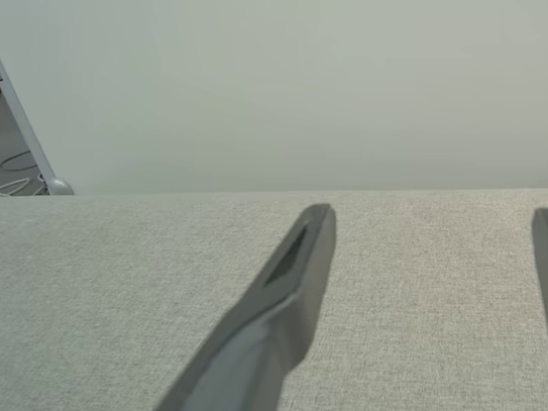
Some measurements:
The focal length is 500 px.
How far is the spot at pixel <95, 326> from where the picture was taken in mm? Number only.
377
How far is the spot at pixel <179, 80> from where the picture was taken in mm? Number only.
761
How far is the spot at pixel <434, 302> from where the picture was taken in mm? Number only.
313
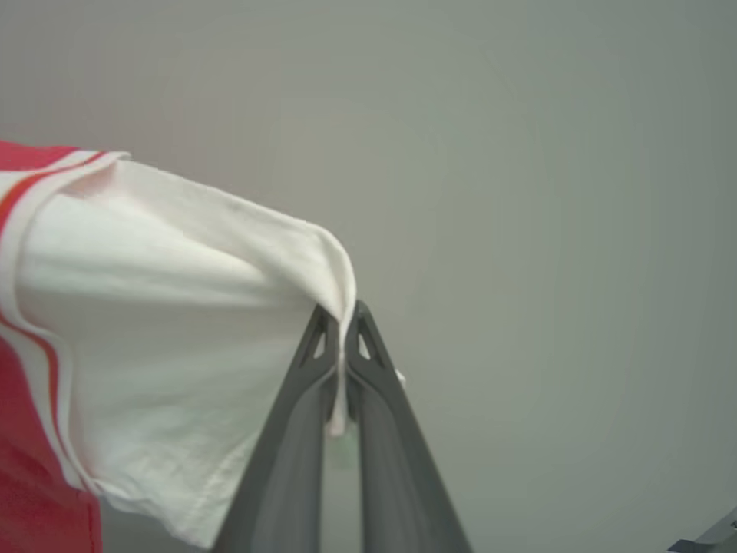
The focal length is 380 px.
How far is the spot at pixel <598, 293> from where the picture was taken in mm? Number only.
231
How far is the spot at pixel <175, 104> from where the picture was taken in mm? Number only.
183
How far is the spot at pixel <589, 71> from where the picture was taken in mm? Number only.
179
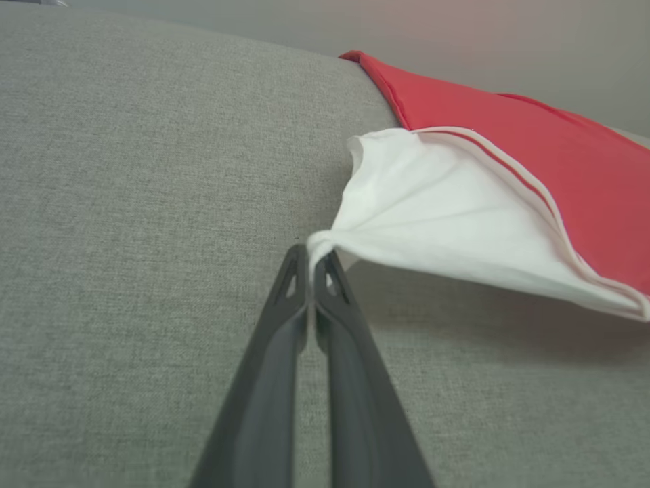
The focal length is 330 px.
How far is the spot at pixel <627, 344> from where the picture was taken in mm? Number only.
195
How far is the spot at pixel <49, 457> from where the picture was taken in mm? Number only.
98
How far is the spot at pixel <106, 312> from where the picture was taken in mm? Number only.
124
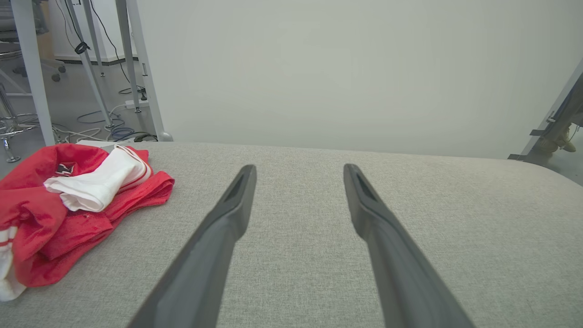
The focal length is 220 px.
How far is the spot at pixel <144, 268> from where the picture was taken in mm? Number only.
218
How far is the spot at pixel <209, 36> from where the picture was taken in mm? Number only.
562
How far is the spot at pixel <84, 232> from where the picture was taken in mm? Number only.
216
